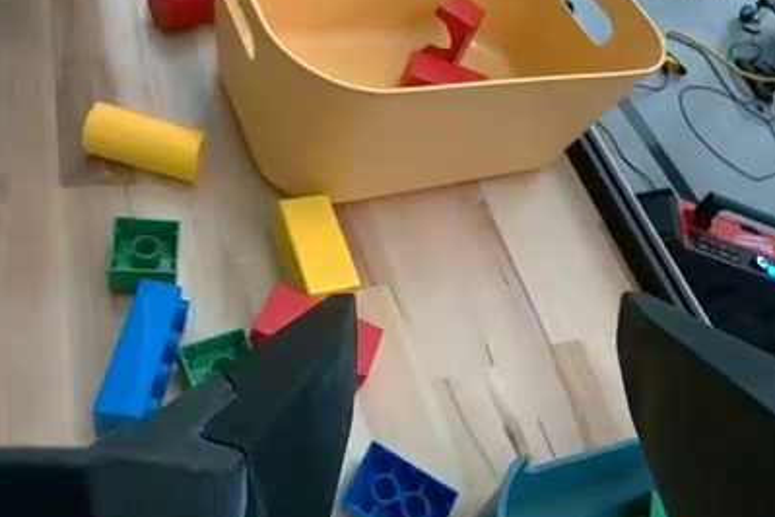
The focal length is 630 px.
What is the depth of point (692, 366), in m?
0.078
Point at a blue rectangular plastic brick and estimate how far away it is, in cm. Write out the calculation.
Location: (129, 395)
Opposite edges: (114, 351), (170, 372)
Size in the image = √((170 - 114)² + (372 - 351)²) = 60 px
True size ≈ 2.5 cm
Distance = focal length · true size / size in the image = 630 · 2.5 / 60 = 26.2 cm
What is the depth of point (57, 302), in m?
0.301
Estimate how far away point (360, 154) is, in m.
0.338
